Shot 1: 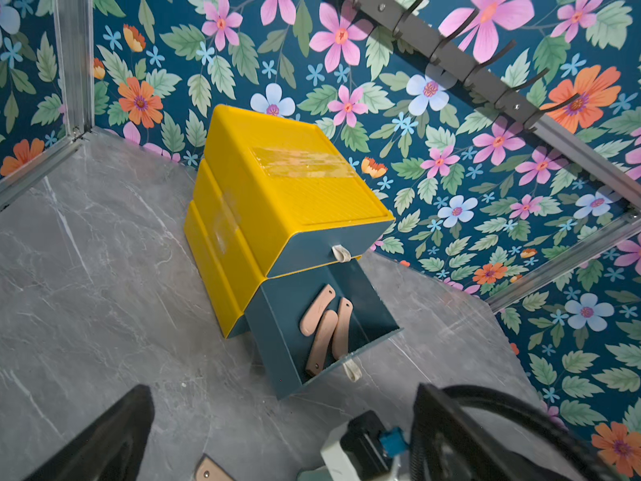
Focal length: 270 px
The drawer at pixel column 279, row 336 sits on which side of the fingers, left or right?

Left.

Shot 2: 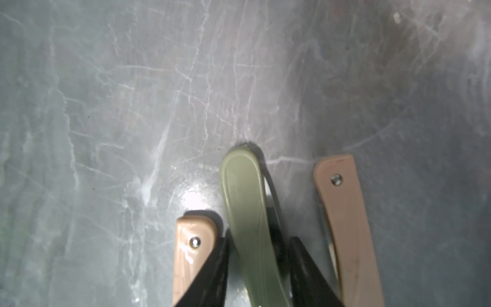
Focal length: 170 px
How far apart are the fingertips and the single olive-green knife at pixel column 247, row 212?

0.9 inches.

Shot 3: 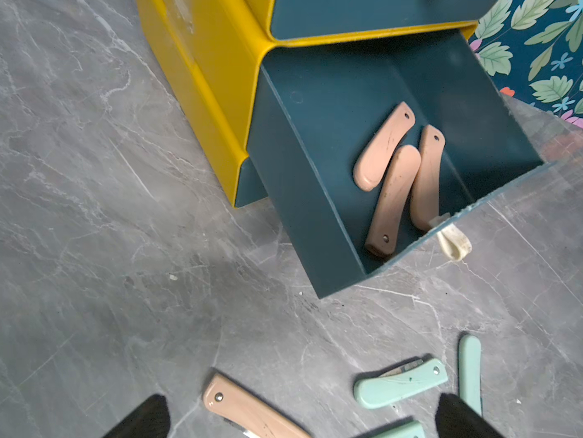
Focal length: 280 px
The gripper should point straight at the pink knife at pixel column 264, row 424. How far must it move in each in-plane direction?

Left 1.3 inches / down 4.3 inches.

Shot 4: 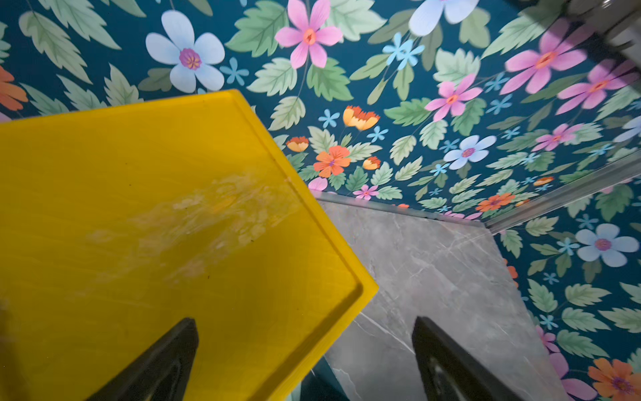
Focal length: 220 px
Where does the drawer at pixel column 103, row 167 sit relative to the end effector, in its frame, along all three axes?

Left 5.1 inches / up 1.7 inches / forward 2.9 inches.

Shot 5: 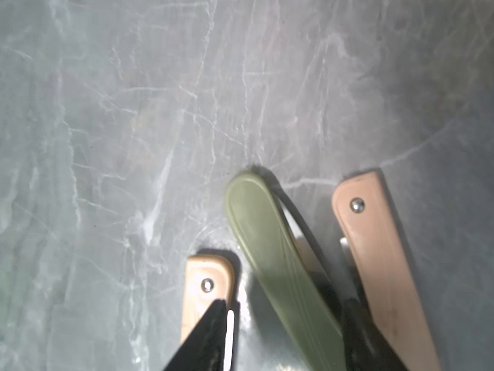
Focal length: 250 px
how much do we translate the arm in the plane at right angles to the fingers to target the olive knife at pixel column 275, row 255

Left 0.0 inches / up 0.4 inches.

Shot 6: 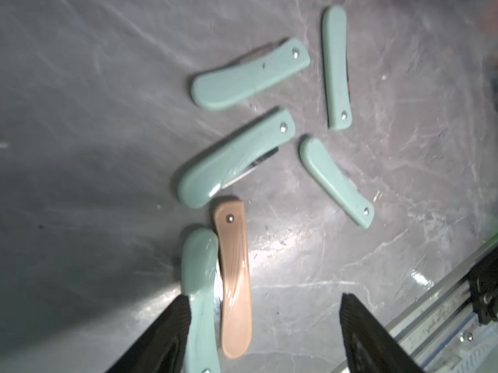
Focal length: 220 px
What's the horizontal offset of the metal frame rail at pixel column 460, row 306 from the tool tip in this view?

Right 9.5 inches.

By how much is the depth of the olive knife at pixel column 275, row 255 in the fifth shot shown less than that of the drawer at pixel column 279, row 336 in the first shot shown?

7.1 inches.

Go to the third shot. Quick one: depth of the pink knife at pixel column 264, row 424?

8.0 inches.

